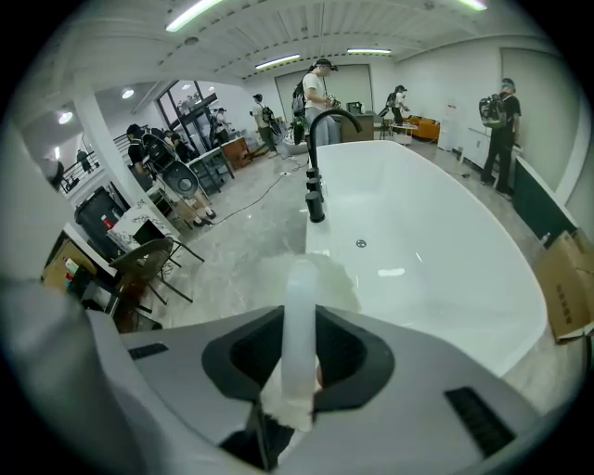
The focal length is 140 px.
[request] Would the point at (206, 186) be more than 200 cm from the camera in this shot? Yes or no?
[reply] Yes.
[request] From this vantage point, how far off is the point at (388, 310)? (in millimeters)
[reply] 562 mm.
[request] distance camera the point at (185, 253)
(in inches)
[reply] 55.7 in.
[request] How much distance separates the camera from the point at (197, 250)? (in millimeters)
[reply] 1397 mm.
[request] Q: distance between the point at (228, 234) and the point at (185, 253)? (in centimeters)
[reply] 65.1 cm.
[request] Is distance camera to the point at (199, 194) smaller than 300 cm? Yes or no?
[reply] Yes.
